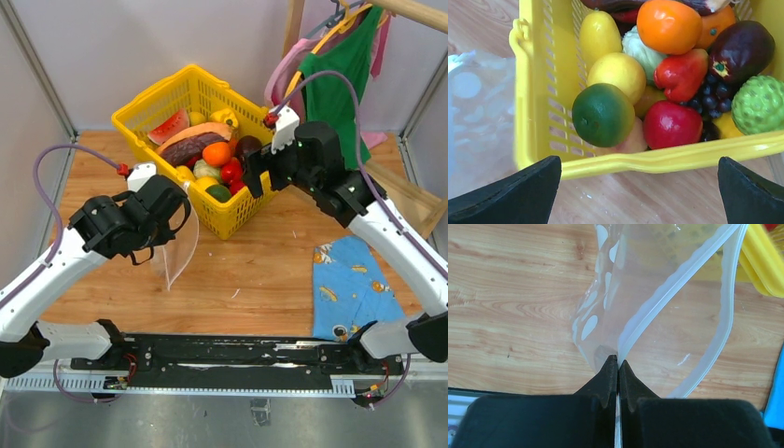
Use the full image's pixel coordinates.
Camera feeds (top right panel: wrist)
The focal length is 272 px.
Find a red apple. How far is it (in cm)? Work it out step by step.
Location: (671, 124)
Opposite edges: (642, 127), (702, 119)
Size in pixels = sqrt((702 - 642)^2 + (127 - 119)^2) = 61 px
Actual size ≈ 8.1 cm
Depth = focal length * actual size / size in pixels = 272 * 8.1 / 61 = 36.1 cm
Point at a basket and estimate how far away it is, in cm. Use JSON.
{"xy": [707, 155], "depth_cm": 22.0}
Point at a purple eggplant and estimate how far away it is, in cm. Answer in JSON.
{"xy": [742, 50], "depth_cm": 31.9}
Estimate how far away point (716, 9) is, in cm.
33.8
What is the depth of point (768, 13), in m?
0.361
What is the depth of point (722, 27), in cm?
36.8
